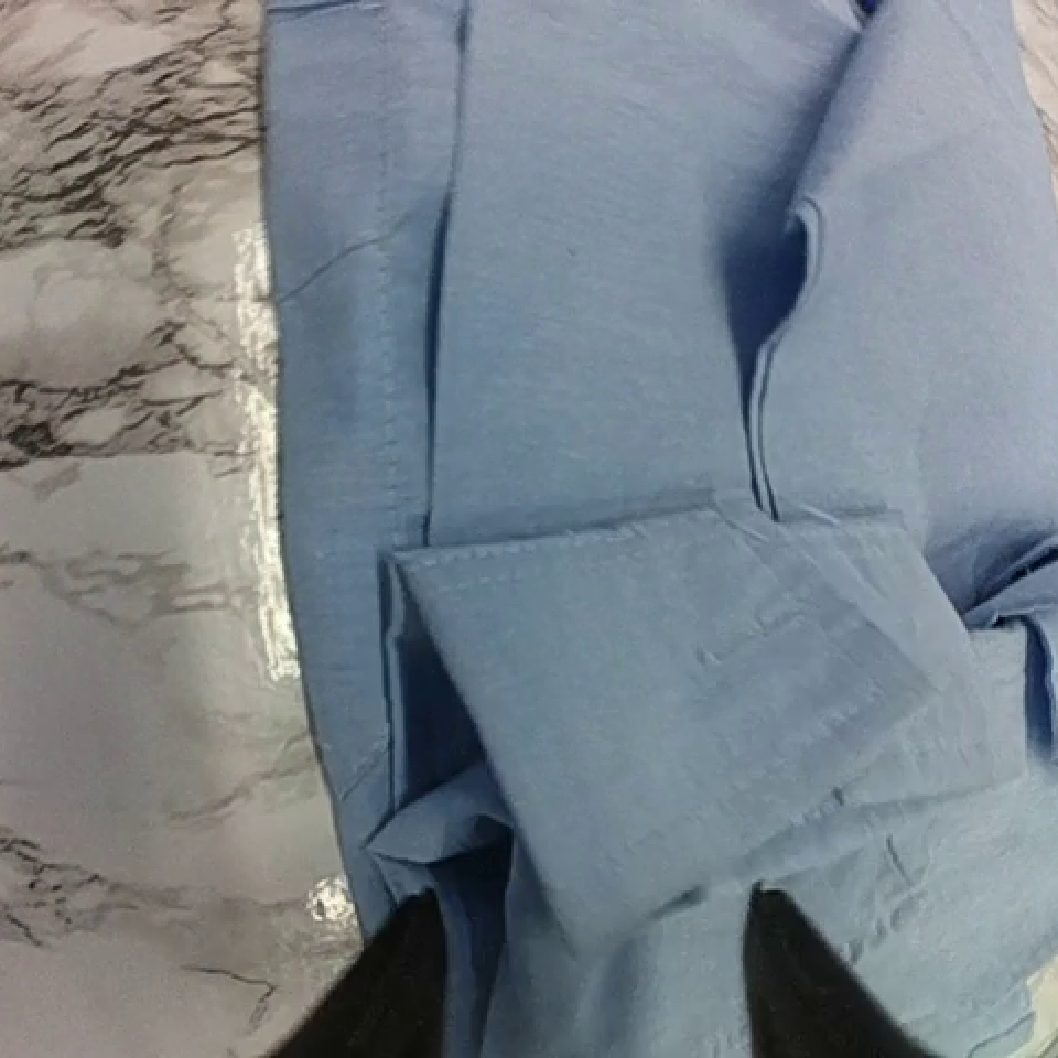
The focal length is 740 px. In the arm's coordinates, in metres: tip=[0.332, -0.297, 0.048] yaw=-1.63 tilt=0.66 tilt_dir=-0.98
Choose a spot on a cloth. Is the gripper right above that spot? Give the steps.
Cloth: pixel (699, 585)
Going straight down, the gripper lands at: (596, 930)
Offset right in the image ≈ 0.024 m
Offset up in the image ≈ 0.046 m
Image right, in the arm's axes = (cos(yaw), sin(yaw)) = (cos(-1.63), sin(-1.63)) = (-0.059, -0.998)
Image up, in the arm's axes = (-sin(yaw), cos(yaw)) = (0.998, -0.059)
Move = offset right * image right + offset up * image up = 0.024 * (-0.059, -0.998) + 0.046 * (0.998, -0.059) = (0.044, -0.027) m
New position = tip + move = (0.332, -0.297) + (0.044, -0.027) = (0.376, -0.324) m
Length of the move = sqrt(0.044^2 + (-0.027)^2) = 0.052 m
Lined up (within 0.02 m)? 0.052 >= 0.02, so no
